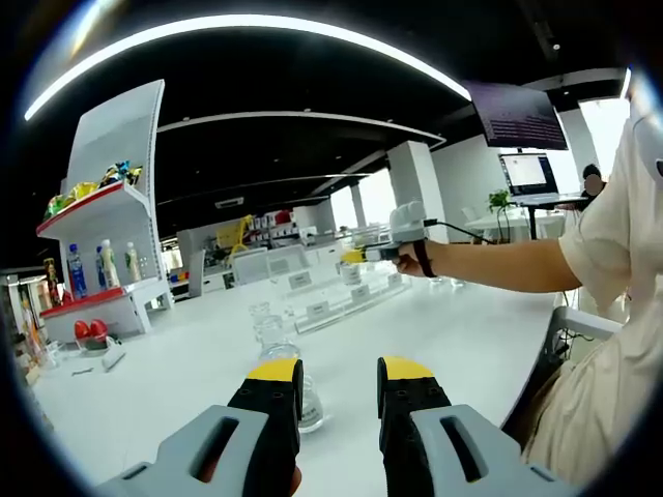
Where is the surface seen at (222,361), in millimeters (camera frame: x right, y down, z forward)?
(-213, 202, 325)

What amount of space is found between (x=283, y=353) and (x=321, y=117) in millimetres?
3473

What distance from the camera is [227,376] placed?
10.93 inches

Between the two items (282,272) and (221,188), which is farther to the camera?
(221,188)

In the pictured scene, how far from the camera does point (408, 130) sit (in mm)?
3738

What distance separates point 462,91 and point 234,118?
3.191 metres

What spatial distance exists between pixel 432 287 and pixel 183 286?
2.623 meters

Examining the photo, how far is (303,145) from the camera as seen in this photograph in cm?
390.5

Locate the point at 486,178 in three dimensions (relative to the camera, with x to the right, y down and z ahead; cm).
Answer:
(333.2, -165.0, 390.7)

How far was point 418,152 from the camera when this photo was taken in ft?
13.868

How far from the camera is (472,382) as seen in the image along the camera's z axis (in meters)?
0.176

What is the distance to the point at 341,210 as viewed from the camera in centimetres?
578.8

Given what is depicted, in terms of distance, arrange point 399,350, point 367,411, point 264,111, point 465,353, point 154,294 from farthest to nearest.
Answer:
point 264,111
point 154,294
point 399,350
point 465,353
point 367,411

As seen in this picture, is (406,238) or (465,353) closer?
(465,353)

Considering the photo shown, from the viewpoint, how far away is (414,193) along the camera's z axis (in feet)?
14.312

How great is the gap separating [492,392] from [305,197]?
5950 mm

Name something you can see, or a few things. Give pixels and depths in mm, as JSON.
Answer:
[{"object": "table", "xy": [466, 331], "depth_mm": 280}]

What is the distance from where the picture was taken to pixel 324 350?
1.100 feet
